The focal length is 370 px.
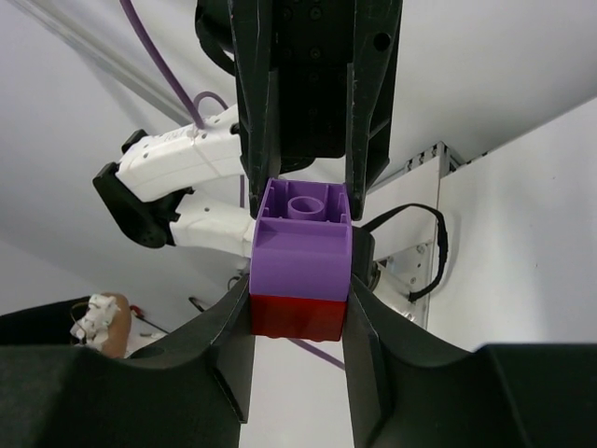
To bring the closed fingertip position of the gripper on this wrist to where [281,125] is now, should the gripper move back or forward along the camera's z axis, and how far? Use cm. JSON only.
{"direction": "forward", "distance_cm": 6.4}

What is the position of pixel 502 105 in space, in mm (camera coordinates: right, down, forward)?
(337, -209, 621)

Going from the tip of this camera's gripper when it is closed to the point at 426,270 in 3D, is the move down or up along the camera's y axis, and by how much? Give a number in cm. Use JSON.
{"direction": "down", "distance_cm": 3.9}

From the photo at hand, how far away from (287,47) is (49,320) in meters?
1.088

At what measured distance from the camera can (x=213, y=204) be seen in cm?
47.1

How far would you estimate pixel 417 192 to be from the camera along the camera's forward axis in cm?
67.2

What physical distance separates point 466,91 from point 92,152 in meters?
1.019

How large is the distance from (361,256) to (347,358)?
0.337 meters

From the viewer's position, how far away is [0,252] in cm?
187.5

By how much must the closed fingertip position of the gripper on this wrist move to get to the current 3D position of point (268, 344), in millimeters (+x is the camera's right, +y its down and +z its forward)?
(-79, 237, 665)

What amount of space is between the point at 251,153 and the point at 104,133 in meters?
1.018

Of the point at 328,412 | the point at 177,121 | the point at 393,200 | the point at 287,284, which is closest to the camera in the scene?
the point at 287,284

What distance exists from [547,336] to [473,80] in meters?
0.431

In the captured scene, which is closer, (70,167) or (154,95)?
(154,95)

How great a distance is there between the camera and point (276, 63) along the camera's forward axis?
182mm

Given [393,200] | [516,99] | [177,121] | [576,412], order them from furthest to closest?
1. [177,121]
2. [393,200]
3. [516,99]
4. [576,412]

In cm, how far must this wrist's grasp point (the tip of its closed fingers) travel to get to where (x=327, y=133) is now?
10.2

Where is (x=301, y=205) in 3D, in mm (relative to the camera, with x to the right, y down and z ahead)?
(-1, -9, 140)

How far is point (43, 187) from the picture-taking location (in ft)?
4.404

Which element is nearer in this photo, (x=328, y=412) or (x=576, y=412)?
(x=576, y=412)

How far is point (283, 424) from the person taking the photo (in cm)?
61.1

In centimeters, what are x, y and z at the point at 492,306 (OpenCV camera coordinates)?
(21.8, 9.1, 42.4)

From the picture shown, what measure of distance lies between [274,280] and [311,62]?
132mm

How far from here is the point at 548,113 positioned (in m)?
0.607

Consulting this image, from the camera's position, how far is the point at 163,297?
2.003 m

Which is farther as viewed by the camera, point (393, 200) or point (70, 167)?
point (70, 167)

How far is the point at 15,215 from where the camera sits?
5.248 ft
